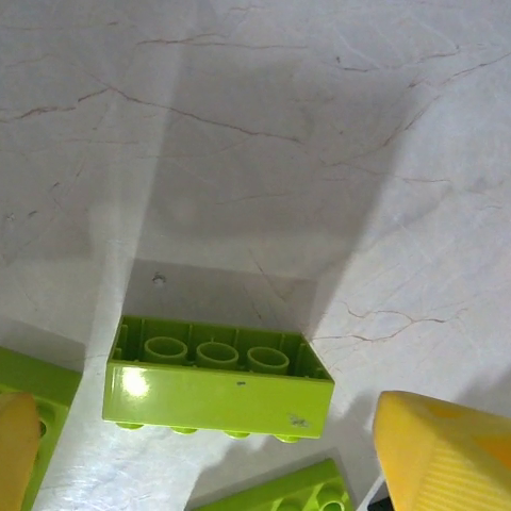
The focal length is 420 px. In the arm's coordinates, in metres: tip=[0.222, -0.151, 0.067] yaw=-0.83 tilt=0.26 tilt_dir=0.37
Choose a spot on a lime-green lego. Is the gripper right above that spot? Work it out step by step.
Lime-green lego: pixel (217, 378)
Spot straight below the gripper: (196, 366)
Offset right in the image ≈ 0.006 m
Offset up in the image ≈ -0.004 m
Image right, in the arm's axes = (cos(yaw), sin(yaw)) = (cos(-0.83), sin(-0.83)) = (0.675, -0.738)
Image up, in the arm's axes = (-sin(yaw), cos(yaw)) = (0.738, 0.675)
Move = offset right × image right + offset up × image up = 0.006 × (0.675, -0.738) + (-0.004) × (0.738, 0.675) = (0.001, -0.007) m
Target = tip + move = (0.222, -0.151) + (0.001, -0.007) = (0.223, -0.158) m
Length of the move = √(0.001² + (-0.007)²) = 0.007 m
Lined up (within 0.02 m)? 0.007 < 0.02, so yes
